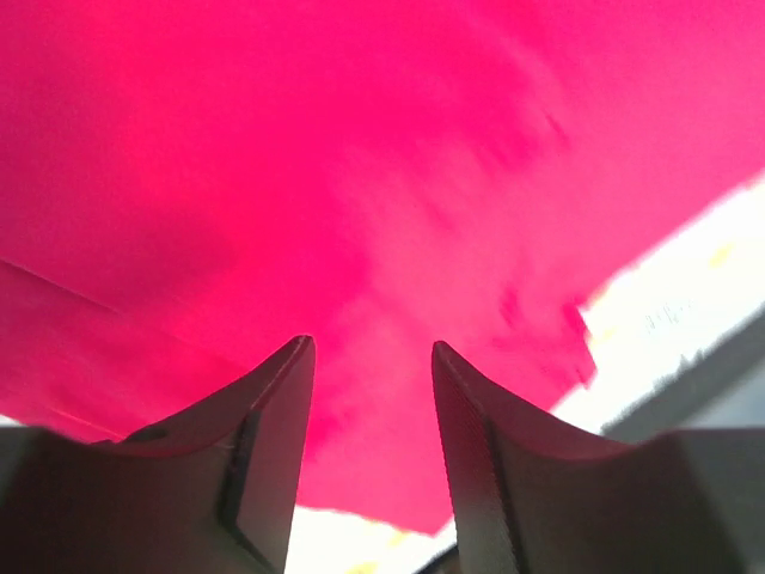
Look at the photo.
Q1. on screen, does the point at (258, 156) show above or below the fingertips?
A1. The point at (258, 156) appears above the fingertips in the image.

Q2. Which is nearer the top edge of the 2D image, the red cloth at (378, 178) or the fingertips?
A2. The red cloth at (378, 178) is nearer the top of the 2D image than the fingertips.

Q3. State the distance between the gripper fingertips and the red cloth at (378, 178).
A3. It measures 74 mm.

